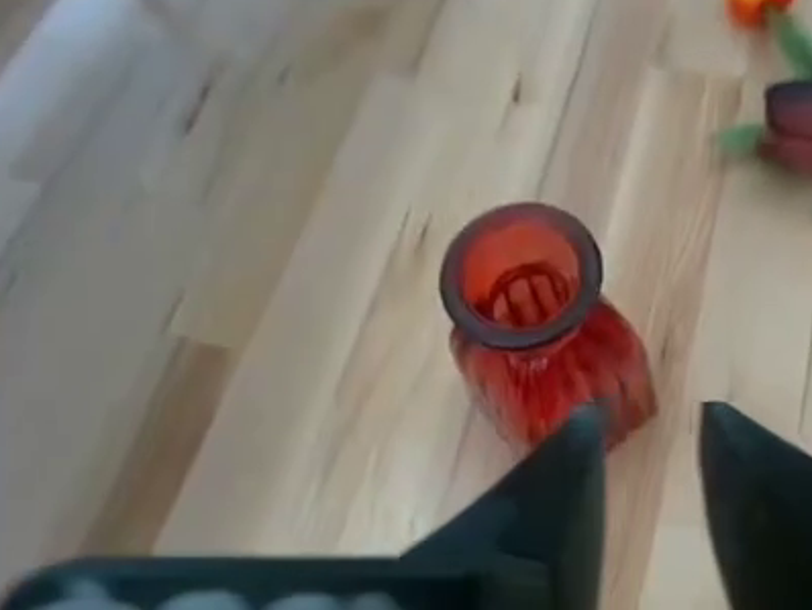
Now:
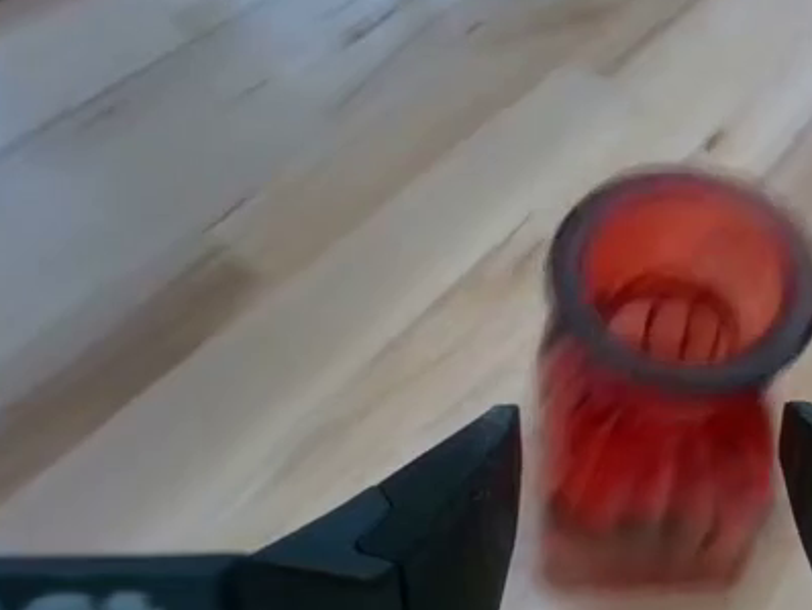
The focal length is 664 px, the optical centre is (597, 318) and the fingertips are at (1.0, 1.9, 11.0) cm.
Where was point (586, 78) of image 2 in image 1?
[398, 81]
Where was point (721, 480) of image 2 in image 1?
[609, 357]
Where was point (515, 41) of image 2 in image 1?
[324, 71]
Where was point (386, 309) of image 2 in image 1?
[336, 329]
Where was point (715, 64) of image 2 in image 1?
[492, 27]
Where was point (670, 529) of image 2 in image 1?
[600, 402]
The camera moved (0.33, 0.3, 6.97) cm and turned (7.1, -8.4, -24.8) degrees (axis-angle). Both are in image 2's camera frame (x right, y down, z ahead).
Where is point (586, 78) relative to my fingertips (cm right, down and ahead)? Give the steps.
Match in image 1: (398, 81)
Lens distortion: small
With the camera's turn undone = (398, 81) rotated by (-7.1, 8.4, 24.8) degrees = (596, 135)
Shift in y = 135 - 78 = 57 px
Pixels from centre = 135 - 318 = -183 px
Depth = (focal length * move down - pixels from centre * move ahead) / shift = (664 * 0.3 - (-183) * 6.97) / 57 = (199.2 - (-1275.51)) / 57 = 1474.71 / 57 = 25.9 cm
Right of the camera = (x - centre x) * depth / focal length = (586 - 597) * 25.9 / 664 = -0.4 cm
Down from the camera = (y - centre y) * depth / focal length = (78 - 318) * 25.9 / 664 = -9.4 cm
From the fingertips = (right, down, depth) - fingertips = (-0.4, -9.4, 25.9) - (1.0, 1.9, 11.0) = (-1.4, -11.3, 14.9) cm
Would the fingertips close on that exact spot? no
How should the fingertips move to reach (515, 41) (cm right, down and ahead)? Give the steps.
Match in image 1: (324, 71)
Lens distortion: small
With the camera's turn undone = (324, 71) rotated by (-7.1, 8.4, 24.8) degrees = (538, 102)
Shift in y = 102 - 41 = 61 px
Pixels from centre = 102 - 318 = -216 px
Depth = (focal length * move down - pixels from centre * move ahead) / shift = (664 * 0.3 - (-216) * 6.97) / 61 = (199.2 - (-1505.52)) / 61 = 1704.72 / 61 = 27.9 cm
Right of the camera = (x - centre x) * depth / focal length = (515 - 597) * 27.9 / 664 = -3.4 cm
Down from the camera = (y - centre y) * depth / focal length = (41 - 318) * 27.9 / 664 = -11.6 cm
From the fingertips = (right, down, depth) - fingertips = (-3.4, -11.6, 27.9) - (1.0, 1.9, 11.0) = (-4.4, -13.5, 16.9) cm
Would the fingertips close on that exact spot? no
